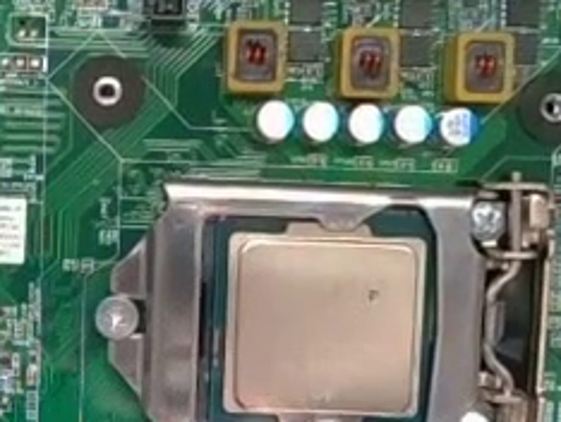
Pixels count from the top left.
<question>How wide is the cpu from the gripper's point of view? A rough figure will do.</question>
<answer>0.03 m</answer>
<question>What's the depth to the cpu? A rough figure will do.</question>
<answer>0.16 m</answer>
